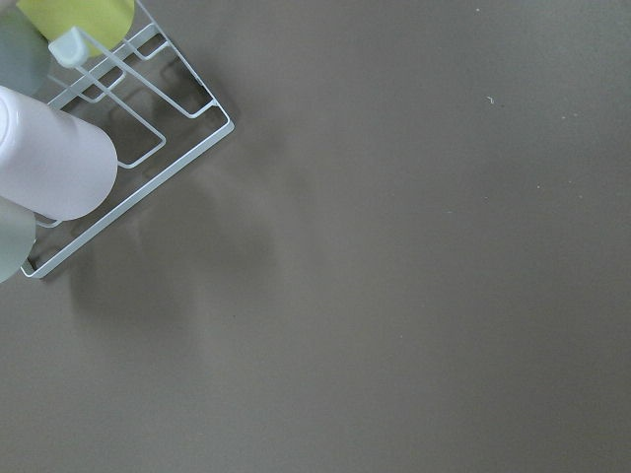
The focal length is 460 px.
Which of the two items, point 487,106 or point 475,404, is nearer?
point 475,404

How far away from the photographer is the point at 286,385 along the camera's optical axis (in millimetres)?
375

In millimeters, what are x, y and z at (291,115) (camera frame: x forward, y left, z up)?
(415, 22, 112)

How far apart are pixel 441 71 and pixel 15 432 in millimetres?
489

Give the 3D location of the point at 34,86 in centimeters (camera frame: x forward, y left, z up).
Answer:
(35.5, 21.9, 11.9)

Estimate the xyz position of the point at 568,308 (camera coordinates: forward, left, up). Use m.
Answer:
(0.358, -0.197, -0.055)

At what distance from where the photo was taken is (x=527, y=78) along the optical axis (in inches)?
15.50

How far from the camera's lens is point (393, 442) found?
0.358 meters

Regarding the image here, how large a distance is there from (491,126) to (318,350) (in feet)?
0.782

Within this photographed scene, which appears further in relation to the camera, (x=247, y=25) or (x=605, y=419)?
(x=247, y=25)

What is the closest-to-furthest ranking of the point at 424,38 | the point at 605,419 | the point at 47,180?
the point at 47,180 → the point at 605,419 → the point at 424,38

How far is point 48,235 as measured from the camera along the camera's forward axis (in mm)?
423

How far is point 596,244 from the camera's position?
14.30 inches

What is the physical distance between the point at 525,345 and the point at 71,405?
38.1 centimetres

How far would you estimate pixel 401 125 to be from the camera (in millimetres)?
401

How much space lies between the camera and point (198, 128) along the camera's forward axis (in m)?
0.423

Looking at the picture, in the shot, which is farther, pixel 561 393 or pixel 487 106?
pixel 487 106

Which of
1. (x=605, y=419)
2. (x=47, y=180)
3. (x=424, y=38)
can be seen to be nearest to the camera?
(x=47, y=180)

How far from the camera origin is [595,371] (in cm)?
34.8

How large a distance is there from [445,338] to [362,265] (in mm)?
88

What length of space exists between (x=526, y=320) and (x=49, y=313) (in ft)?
1.341

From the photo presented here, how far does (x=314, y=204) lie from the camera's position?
39.8cm

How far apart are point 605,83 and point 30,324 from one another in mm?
545
